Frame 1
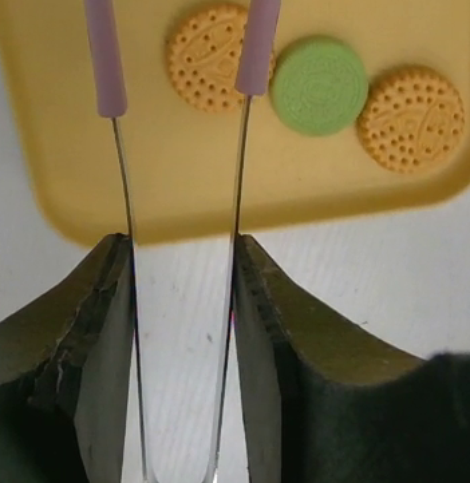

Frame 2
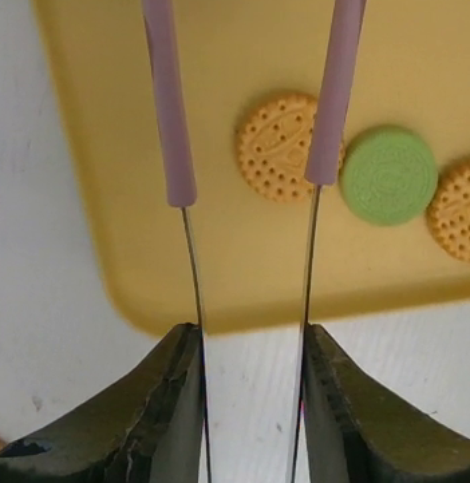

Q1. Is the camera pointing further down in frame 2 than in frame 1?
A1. no

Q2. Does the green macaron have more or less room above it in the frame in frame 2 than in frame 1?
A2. more

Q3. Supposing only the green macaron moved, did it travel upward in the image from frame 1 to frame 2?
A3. no

